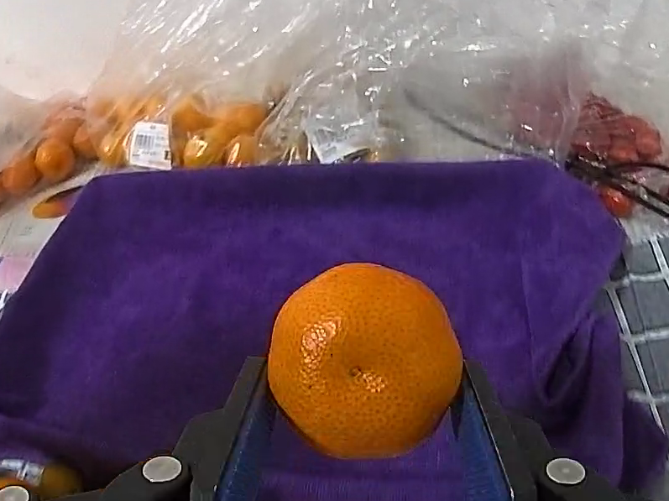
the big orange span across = 4.0 cm
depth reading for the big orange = 9.9 cm
